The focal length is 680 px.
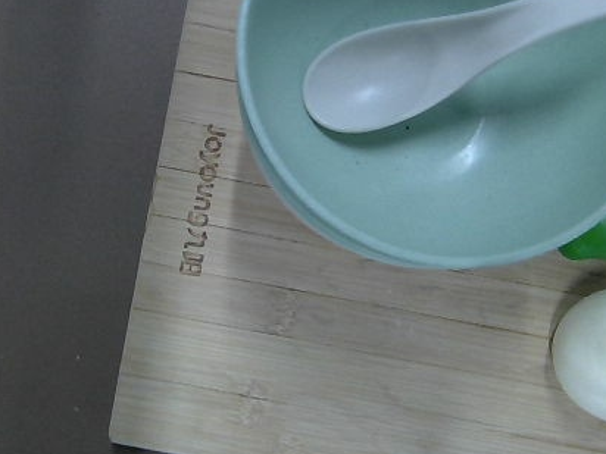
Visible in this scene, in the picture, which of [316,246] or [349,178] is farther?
[316,246]

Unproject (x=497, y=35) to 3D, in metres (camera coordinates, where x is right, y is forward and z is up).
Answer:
(0.065, 0.233, 0.064)

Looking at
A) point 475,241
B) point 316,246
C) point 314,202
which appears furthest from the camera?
point 316,246

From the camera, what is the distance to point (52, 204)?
0.32 m

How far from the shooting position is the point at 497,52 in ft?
0.77

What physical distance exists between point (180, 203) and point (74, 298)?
0.237 feet

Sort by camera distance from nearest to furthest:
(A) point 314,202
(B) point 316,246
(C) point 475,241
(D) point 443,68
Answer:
(A) point 314,202
(C) point 475,241
(D) point 443,68
(B) point 316,246

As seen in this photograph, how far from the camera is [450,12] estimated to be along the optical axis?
26.5 centimetres

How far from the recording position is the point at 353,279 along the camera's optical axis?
12.49 inches

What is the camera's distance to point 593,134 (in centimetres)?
23.8

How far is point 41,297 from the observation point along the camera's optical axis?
32.3 centimetres

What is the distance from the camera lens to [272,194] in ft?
1.03

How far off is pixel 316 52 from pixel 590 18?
91 mm

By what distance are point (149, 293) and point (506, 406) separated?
0.570 feet

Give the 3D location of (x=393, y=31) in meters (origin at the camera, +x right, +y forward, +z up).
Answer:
(0.032, 0.246, 0.070)

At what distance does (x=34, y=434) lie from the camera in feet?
1.07

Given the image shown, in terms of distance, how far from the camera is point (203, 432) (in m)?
0.32

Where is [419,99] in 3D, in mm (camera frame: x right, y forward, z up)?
(42, 249, 46)

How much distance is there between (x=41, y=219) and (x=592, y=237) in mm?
246

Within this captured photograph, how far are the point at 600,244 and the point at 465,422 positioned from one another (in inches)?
4.02

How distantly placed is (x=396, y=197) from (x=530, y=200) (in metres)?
0.04

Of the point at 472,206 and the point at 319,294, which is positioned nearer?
the point at 472,206
